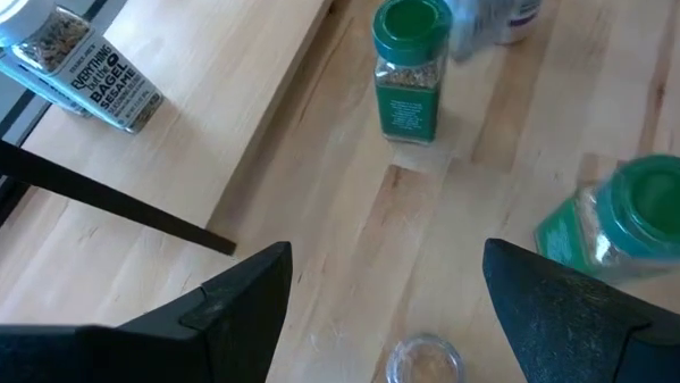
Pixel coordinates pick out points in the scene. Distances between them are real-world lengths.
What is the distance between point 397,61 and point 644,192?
131 mm

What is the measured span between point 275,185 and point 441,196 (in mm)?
132

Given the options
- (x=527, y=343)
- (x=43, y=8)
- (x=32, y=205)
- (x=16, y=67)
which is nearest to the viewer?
(x=527, y=343)

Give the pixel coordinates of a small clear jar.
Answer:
(426,363)

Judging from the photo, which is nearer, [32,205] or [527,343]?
[527,343]

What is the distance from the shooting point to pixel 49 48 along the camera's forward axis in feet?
0.721

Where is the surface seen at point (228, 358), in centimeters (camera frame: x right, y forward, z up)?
(-2.0, 6.6, -3.0)

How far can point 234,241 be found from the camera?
29.2 centimetres

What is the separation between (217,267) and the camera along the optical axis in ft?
0.942

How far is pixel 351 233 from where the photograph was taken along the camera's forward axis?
0.276 m

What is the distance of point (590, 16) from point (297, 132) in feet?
0.880

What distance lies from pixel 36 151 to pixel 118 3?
0.203m

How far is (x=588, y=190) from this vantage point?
0.175 meters

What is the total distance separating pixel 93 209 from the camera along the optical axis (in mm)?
330

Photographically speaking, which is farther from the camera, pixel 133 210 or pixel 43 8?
pixel 43 8

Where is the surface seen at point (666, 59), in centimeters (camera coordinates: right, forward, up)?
(25.5, 27.7, 10.3)

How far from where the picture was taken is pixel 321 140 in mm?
310

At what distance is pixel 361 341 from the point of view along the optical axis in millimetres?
247
